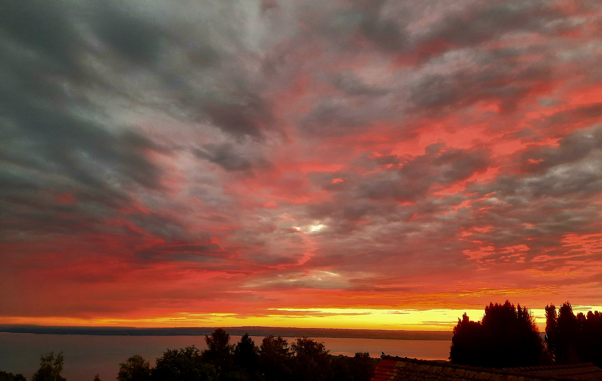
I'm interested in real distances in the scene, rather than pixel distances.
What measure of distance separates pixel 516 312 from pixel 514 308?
0.75 m

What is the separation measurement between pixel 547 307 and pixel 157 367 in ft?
228

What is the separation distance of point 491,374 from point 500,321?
53955 millimetres

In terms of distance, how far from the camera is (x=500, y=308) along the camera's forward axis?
62.6m

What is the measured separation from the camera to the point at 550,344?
63.3 m

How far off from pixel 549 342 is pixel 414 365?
2440 inches

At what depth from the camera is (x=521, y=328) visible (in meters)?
58.2

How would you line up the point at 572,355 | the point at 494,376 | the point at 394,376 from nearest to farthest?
1. the point at 494,376
2. the point at 394,376
3. the point at 572,355

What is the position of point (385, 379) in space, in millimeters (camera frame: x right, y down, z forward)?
(4565, 10225, 18922)

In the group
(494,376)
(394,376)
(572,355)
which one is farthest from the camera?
(572,355)

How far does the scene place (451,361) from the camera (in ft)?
207

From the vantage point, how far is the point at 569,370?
21.7 m

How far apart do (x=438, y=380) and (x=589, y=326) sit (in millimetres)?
62202

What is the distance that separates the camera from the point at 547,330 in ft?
213

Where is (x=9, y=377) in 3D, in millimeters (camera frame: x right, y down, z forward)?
(-49845, 31993, 59875)

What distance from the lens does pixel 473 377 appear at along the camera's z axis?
16.0 m

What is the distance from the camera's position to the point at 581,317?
62562 millimetres

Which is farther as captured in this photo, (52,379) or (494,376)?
(52,379)

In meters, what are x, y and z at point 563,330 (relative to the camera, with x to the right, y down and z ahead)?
(46.67, 24.99, 62.41)

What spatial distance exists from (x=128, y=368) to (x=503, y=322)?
7787cm

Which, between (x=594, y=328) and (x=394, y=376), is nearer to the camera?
(x=394, y=376)

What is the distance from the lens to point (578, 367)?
75.0 ft
